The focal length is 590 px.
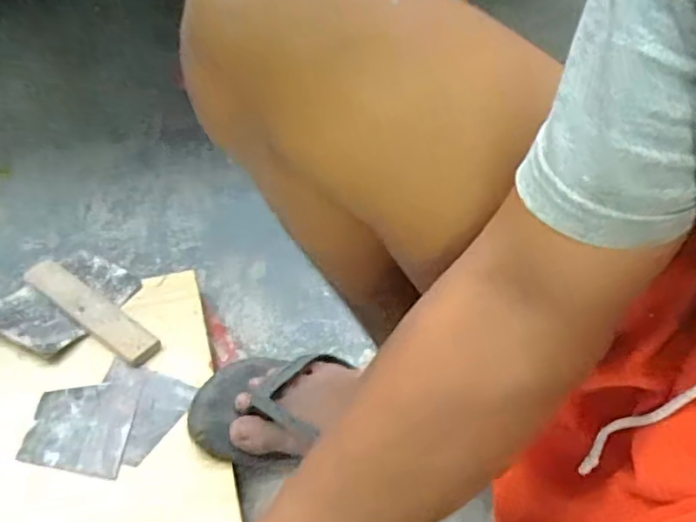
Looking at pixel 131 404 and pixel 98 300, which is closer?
pixel 131 404

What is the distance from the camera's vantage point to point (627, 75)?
216mm

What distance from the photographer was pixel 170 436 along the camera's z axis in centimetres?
57.3

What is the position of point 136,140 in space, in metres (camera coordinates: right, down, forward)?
(-0.358, -0.203, 1.006)

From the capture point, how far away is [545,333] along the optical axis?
0.26 metres

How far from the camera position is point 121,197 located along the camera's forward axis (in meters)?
0.90

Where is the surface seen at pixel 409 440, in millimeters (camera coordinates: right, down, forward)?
(29, 86, 283)

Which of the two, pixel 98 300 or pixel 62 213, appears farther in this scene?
pixel 62 213

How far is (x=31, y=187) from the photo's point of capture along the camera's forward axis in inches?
34.70

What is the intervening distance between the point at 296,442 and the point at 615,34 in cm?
44.9

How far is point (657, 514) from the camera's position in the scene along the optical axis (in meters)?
0.30

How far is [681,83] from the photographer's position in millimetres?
207

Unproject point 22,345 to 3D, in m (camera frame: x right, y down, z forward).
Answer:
(-0.348, 0.090, 0.634)

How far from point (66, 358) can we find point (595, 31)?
1.996 feet

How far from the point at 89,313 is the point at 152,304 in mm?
67

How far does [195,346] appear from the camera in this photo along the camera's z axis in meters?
0.65

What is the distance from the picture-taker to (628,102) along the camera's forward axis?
8.60 inches

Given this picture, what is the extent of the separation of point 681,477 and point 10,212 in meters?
0.88

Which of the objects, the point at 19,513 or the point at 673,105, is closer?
the point at 673,105

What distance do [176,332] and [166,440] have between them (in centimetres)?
13.0

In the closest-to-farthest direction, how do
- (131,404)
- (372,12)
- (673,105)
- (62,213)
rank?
(673,105) < (372,12) < (131,404) < (62,213)

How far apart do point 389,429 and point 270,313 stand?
464 millimetres

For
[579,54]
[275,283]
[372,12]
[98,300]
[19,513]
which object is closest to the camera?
[579,54]
